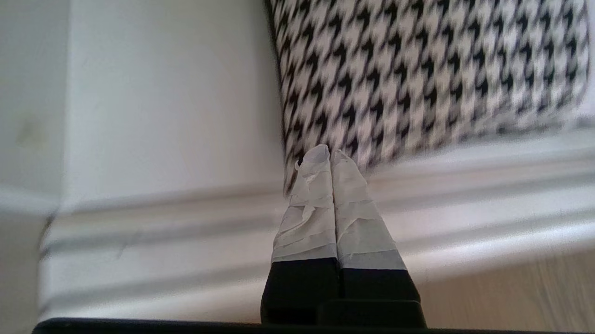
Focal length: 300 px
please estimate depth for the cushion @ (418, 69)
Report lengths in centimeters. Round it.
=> Roughly 21 cm.
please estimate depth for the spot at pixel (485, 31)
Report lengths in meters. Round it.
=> Roughly 0.22 m.
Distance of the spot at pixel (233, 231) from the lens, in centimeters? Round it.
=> Roughly 26 cm from the viewpoint.
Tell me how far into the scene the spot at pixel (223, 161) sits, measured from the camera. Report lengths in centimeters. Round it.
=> I'd say 26 cm.
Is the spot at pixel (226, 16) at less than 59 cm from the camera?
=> yes
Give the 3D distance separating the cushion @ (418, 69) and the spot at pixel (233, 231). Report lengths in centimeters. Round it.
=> Approximately 19 cm.
